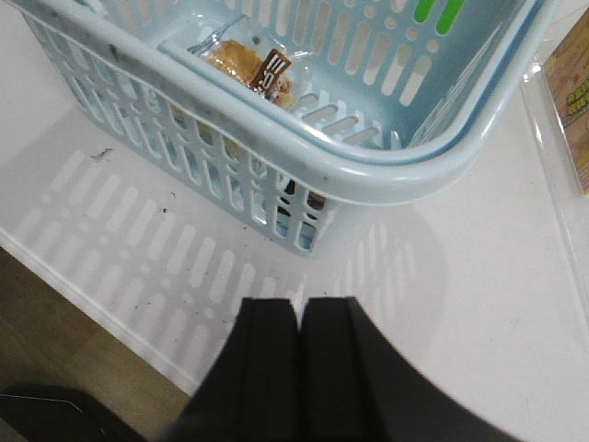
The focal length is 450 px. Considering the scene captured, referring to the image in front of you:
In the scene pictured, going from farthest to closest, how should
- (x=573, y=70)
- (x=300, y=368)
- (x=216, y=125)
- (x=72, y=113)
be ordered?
(x=573, y=70) > (x=72, y=113) > (x=216, y=125) > (x=300, y=368)

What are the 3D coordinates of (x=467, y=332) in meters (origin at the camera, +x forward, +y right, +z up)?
(0.347, 0.134, -0.093)

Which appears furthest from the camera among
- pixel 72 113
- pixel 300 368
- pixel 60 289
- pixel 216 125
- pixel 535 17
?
pixel 72 113

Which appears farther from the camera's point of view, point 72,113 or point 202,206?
point 72,113

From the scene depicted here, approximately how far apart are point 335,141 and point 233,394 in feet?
0.417

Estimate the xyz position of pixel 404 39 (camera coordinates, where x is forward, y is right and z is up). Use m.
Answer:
(0.360, 0.089, 0.135)

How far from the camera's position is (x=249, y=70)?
36.7 centimetres

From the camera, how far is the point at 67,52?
0.924ft

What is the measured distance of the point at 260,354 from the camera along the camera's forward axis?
0.289ft

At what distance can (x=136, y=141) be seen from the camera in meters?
0.361

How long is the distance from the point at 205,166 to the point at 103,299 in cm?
12.4

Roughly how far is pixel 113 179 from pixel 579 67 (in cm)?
42.6

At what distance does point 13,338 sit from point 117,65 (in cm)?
106.5

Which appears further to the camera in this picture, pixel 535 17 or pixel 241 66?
pixel 241 66

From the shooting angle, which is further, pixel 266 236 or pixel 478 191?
pixel 478 191

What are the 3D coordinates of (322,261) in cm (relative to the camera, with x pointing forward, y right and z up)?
(36.0, 2.5, -4.1)

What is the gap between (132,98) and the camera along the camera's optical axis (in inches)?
11.28

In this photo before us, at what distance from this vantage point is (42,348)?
103.9 centimetres

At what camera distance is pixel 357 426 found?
0.231 feet

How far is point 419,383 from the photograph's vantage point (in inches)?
2.99

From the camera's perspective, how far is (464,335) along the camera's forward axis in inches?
13.62

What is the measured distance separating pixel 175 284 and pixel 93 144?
0.474ft

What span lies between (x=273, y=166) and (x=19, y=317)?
1099 millimetres
